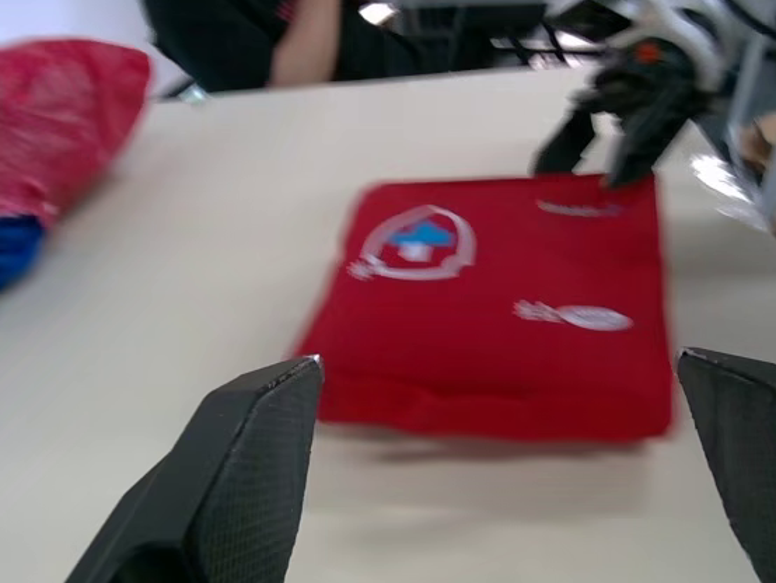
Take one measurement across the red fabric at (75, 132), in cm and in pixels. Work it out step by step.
True size ≈ 14.4 cm
Endpoints: (75, 39), (75, 198)
Size in the image = 198 − 39 = 159 px
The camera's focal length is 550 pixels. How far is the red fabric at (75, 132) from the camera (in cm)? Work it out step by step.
Depth = focal length × true size / size in the image = 550 × 14.4 / 159 = 49.8 cm
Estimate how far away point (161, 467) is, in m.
0.063
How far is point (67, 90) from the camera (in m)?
0.480
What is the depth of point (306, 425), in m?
0.091
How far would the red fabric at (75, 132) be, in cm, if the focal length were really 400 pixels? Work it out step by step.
Depth = focal length × true size / size in the image = 400 × 14.4 / 159 = 36.2 cm
